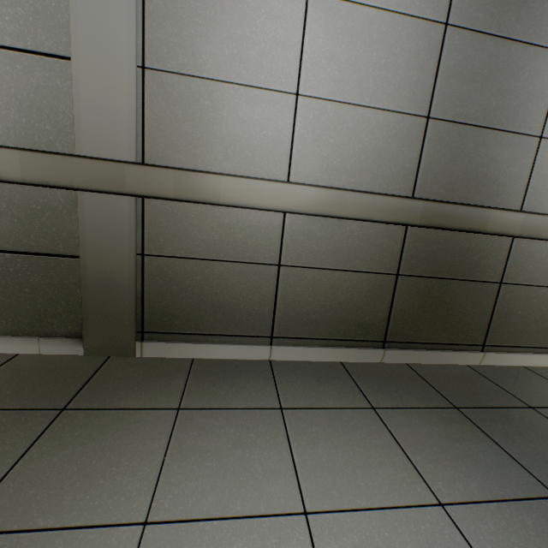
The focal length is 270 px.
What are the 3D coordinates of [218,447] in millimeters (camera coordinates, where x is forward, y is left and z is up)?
(1120, 226, -709)

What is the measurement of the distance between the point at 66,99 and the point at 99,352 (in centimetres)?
140

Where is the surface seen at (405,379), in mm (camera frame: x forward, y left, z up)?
(1774, -851, -685)

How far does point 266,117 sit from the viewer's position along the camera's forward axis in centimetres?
154

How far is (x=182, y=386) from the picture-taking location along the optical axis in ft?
4.85

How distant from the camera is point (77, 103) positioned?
1.39 meters

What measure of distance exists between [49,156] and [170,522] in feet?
5.56

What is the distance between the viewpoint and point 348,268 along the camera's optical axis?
180cm

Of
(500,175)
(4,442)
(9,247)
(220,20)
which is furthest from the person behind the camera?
(500,175)

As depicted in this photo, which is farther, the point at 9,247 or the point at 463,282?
the point at 463,282

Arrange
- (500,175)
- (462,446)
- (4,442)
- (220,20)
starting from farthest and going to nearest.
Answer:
(500,175), (220,20), (462,446), (4,442)

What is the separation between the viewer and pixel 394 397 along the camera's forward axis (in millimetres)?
1573

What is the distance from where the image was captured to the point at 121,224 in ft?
5.04

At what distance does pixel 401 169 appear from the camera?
5.60 ft

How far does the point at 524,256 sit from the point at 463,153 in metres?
0.90

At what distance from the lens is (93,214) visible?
1507 mm

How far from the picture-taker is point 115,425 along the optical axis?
3.86ft

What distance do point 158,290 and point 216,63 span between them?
51.0 inches

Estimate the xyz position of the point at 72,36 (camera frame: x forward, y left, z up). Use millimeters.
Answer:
(1325, 975, 1149)

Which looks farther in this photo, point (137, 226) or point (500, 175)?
point (500, 175)

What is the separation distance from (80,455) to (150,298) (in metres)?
0.84

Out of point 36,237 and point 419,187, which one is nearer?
point 36,237

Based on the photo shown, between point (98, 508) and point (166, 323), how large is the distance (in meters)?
0.97
